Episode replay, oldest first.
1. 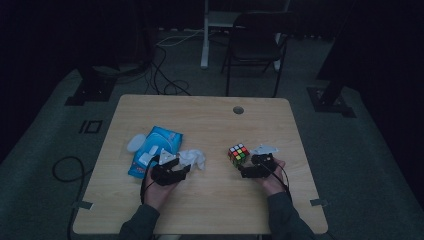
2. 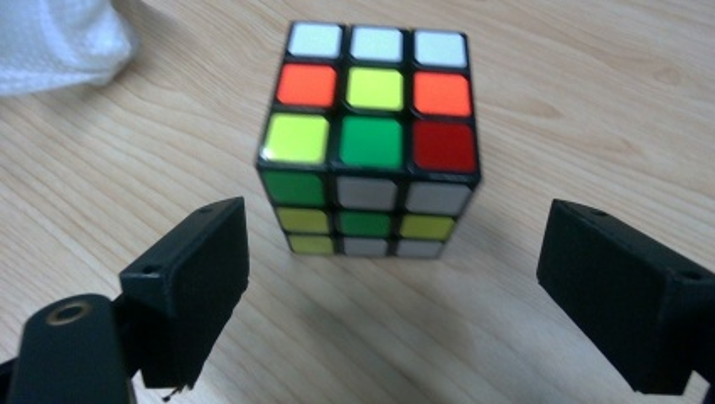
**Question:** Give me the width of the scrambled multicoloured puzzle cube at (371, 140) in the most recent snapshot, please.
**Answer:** In reality, the scrambled multicoloured puzzle cube at (371, 140) in the most recent snapshot is 5.3 cm wide.

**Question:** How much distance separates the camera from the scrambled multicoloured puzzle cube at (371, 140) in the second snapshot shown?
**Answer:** The scrambled multicoloured puzzle cube at (371, 140) in the second snapshot shown appears at a camera distance of 9.2 cm.

